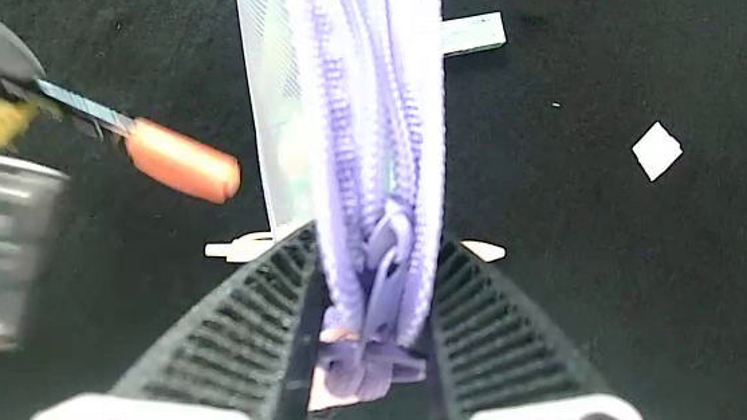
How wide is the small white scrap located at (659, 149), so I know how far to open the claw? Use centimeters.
Roughly 2.2 cm.
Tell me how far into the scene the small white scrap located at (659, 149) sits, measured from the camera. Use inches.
Roughly 12.5 in.
